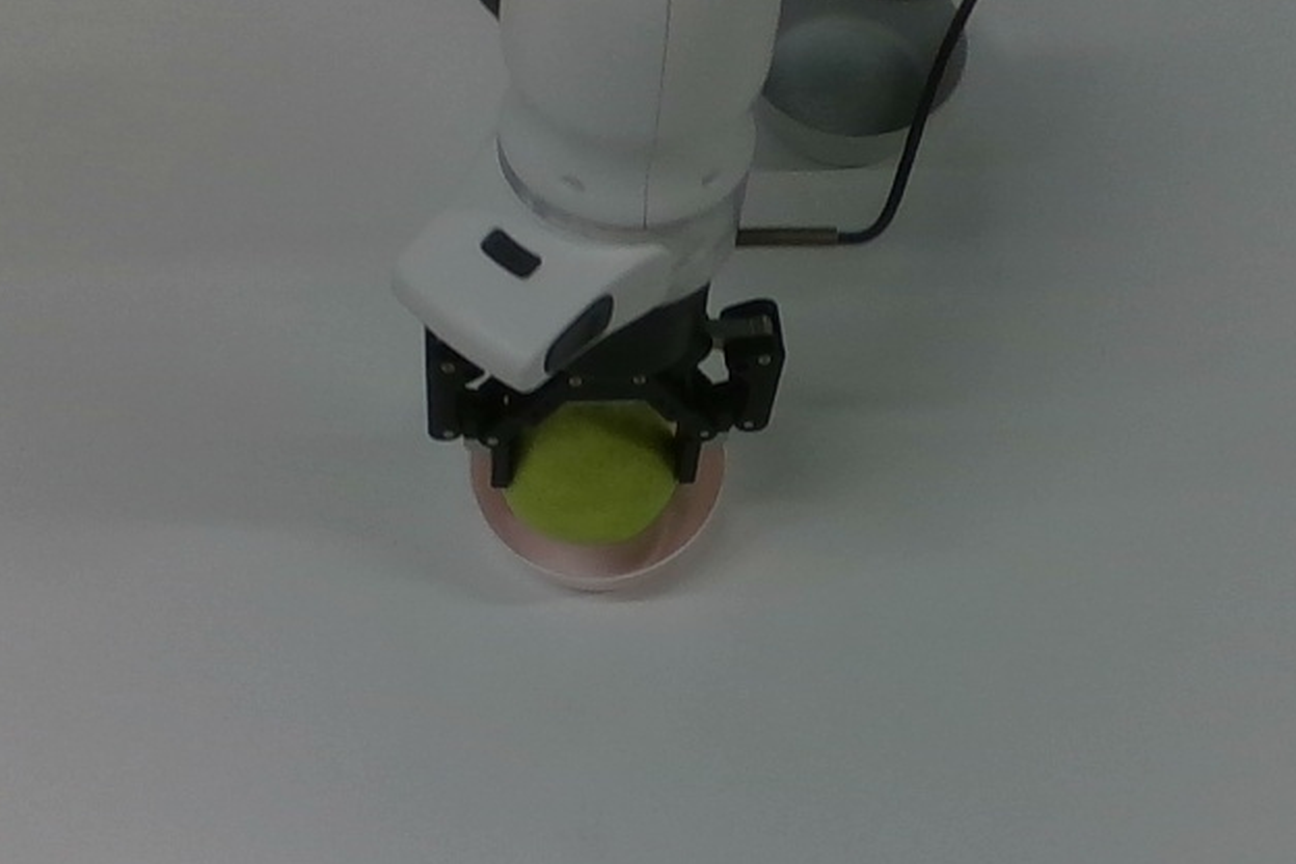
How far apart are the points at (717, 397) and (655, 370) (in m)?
0.089
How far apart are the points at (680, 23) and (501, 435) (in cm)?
27.3
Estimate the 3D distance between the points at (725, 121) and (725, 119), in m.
0.002
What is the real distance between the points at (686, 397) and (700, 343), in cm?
3.9
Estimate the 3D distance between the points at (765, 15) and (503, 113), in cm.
10.7
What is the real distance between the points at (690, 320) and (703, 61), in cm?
15.5
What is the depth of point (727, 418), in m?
0.778
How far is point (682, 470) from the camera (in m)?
0.804
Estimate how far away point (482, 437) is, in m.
0.763
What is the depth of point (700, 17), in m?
0.531
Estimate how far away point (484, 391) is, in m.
0.772
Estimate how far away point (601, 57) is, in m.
0.539
